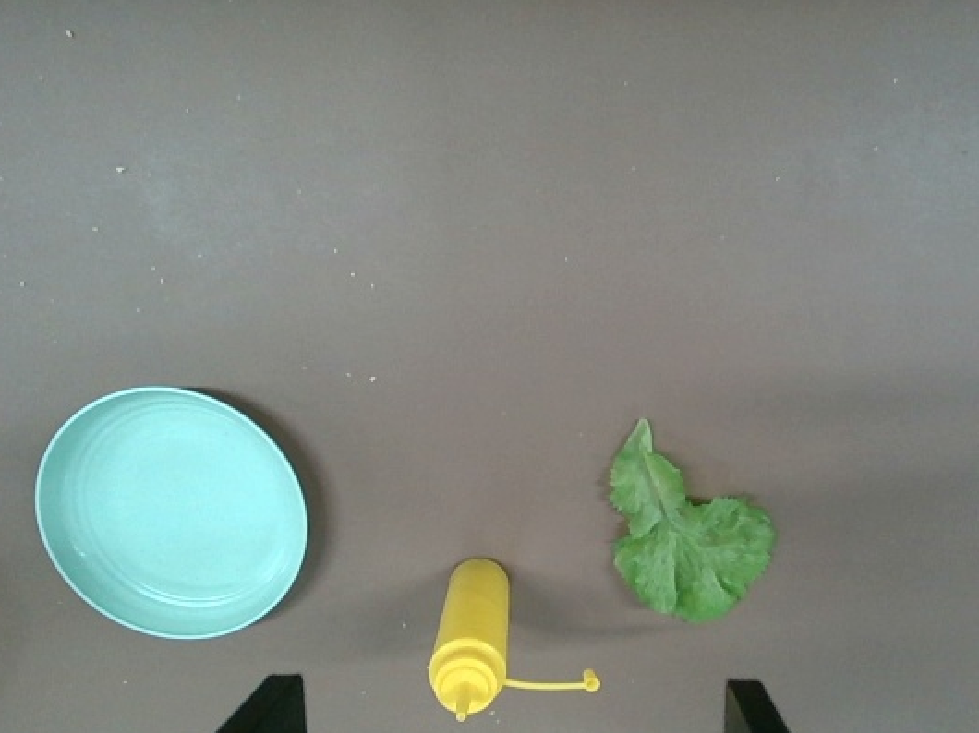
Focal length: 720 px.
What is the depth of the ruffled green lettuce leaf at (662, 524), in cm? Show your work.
Real size: about 14.1 cm
Edge pixels: (610, 484), (746, 589)
Size in pixels = sqrt((746 - 610)^2 + (589 - 484)^2) = 172 px
Distance from the camera = focal length * real size / size in pixels = 720 * 14.1 / 172 = 59.0 cm
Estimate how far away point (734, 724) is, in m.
0.14
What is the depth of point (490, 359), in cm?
53.2
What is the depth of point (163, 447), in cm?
53.8
